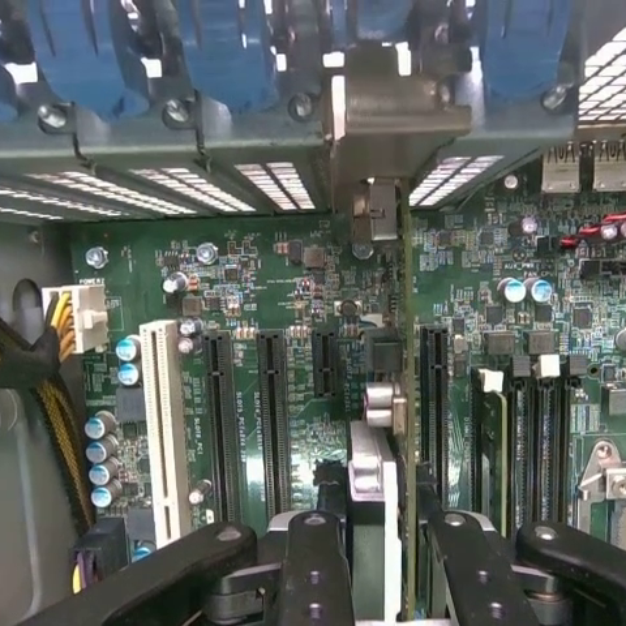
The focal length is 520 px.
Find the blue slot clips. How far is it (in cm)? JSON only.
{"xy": [214, 52], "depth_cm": 6.9}
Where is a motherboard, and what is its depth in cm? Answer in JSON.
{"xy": [560, 339], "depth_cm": 19.7}
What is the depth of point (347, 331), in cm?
19.6
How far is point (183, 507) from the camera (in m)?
0.194
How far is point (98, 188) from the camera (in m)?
0.118
